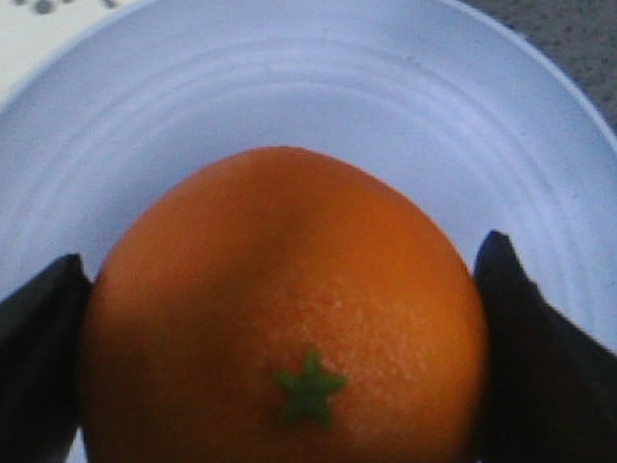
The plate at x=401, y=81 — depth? 22 cm.
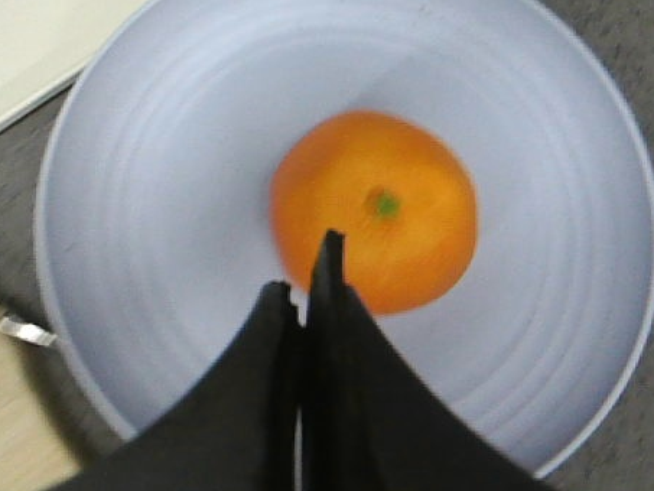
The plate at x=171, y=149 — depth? 28 cm.
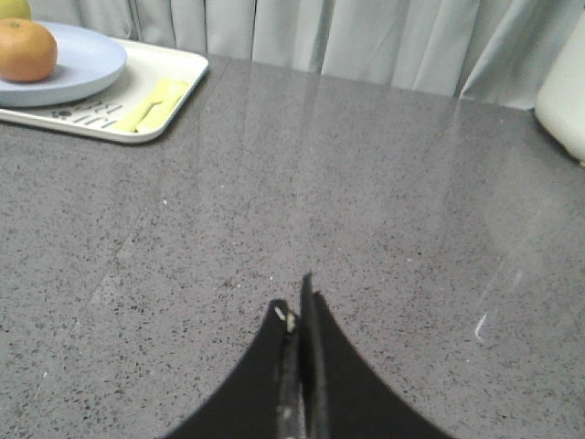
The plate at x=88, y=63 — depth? 59 cm.
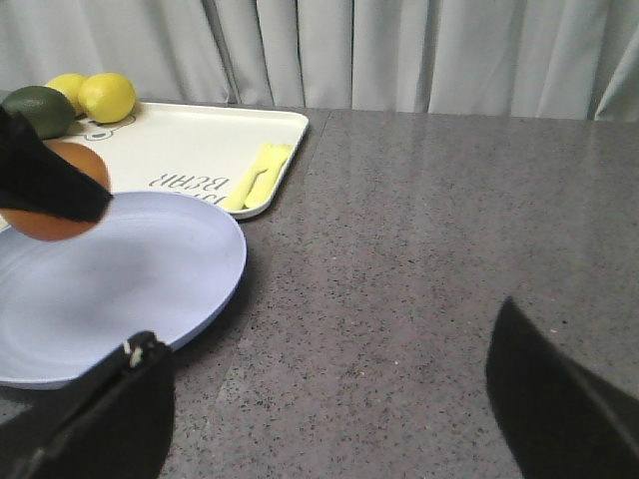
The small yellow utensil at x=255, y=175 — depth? 55 cm.
